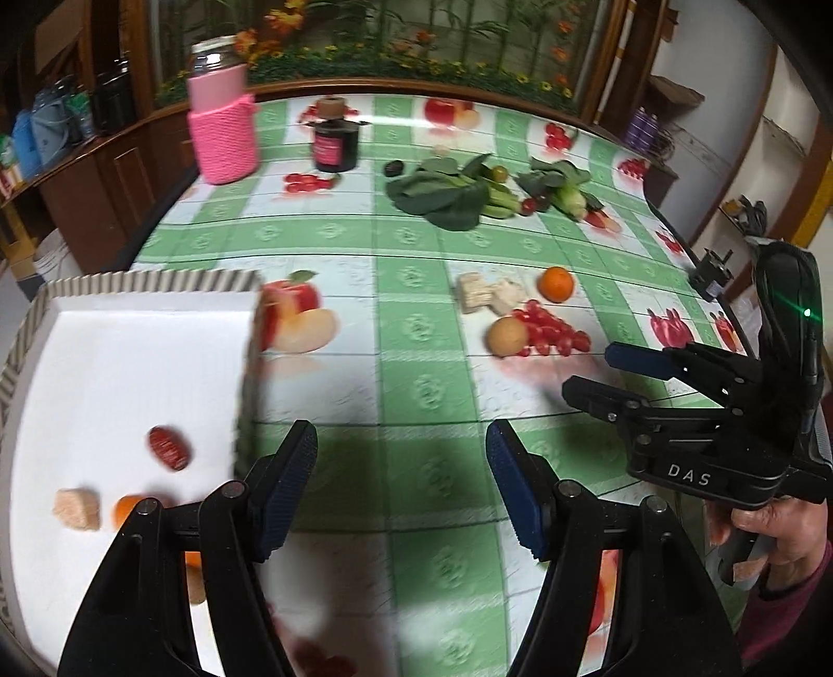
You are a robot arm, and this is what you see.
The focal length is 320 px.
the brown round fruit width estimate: 2.9 cm
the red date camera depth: 13.1 cm
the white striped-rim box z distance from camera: 17.4 cm
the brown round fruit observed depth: 19.9 cm
